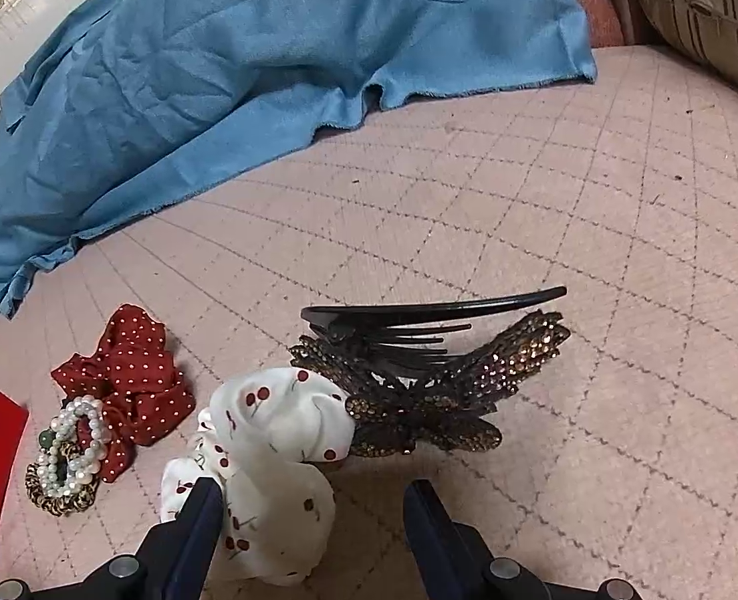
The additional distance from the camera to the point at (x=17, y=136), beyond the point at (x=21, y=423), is 27.5 cm.
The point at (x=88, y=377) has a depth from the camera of 18.7 cm.
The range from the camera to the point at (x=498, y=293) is 17.4 cm.
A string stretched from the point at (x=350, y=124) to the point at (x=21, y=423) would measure 38.2 cm.
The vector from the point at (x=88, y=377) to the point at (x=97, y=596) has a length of 17.3 cm.
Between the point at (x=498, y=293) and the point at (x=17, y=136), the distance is 82.3 cm.
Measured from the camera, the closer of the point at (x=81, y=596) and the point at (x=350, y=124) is the point at (x=81, y=596).
